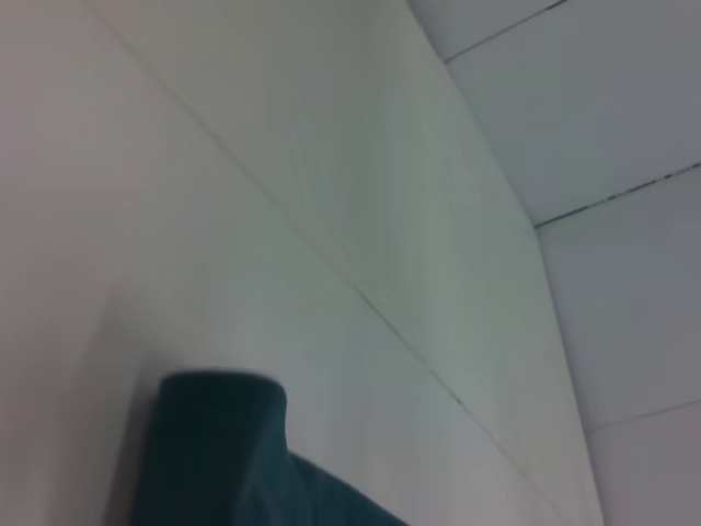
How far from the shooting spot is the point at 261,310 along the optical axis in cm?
30.8

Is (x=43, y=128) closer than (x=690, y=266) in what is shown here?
Yes

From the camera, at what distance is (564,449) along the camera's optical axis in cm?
78.7

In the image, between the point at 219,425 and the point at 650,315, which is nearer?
the point at 219,425

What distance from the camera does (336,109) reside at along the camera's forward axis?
1.632 ft

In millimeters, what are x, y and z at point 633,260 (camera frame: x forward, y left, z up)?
(1052, -453, 12)

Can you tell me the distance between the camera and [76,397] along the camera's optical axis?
0.202 metres

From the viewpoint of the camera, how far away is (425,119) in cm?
73.3

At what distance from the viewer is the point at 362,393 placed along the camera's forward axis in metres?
0.370

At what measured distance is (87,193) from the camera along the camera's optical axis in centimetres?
23.7

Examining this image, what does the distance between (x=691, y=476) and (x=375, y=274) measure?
0.625 metres

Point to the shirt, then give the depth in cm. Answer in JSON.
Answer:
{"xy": [220, 454], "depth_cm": 21.9}

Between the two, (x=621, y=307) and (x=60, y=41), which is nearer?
(x=60, y=41)

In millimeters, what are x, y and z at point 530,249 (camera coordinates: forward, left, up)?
(1070, -299, 30)

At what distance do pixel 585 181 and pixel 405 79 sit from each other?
0.507 meters

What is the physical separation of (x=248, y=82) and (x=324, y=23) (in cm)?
19.1

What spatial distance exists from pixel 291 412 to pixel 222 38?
21.1cm

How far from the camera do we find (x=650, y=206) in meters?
1.087
